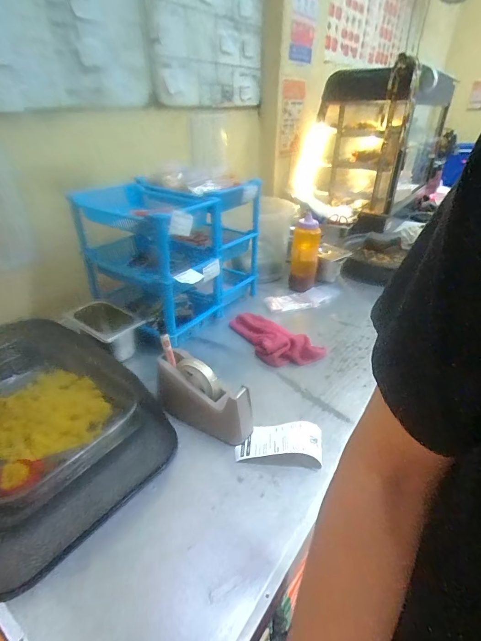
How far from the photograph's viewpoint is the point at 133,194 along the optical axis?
0.806m

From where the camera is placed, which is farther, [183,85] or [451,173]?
[451,173]

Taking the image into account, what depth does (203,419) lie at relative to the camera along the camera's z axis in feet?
2.128

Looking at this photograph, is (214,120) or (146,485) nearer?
(146,485)

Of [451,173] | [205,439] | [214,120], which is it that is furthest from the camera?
[451,173]

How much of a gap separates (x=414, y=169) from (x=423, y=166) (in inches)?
2.06

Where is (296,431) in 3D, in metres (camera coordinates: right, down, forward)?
(0.101, 0.198, 0.611)

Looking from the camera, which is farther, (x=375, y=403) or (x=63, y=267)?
(x=63, y=267)

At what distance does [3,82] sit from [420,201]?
1.820 metres

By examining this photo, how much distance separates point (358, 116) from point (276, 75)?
0.385 meters

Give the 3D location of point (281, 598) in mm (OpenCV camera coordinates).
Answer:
(50, 340, 419)

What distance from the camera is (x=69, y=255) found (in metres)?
1.001

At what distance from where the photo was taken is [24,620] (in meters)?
0.393

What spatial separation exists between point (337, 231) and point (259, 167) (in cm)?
52.5

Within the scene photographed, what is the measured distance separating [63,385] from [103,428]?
0.153 metres

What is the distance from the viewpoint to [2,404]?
2.054 ft

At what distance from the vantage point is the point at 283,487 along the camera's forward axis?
1.775ft

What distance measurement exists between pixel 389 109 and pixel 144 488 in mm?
1369

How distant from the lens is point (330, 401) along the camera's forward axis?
700mm

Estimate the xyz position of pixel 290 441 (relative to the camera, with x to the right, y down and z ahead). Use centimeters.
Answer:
(8.4, 20.6, 58.0)

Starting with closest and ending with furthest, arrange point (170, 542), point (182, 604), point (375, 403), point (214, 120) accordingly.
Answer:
point (375, 403) < point (182, 604) < point (170, 542) < point (214, 120)

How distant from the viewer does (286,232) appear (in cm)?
120.1

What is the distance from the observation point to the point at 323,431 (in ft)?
2.094
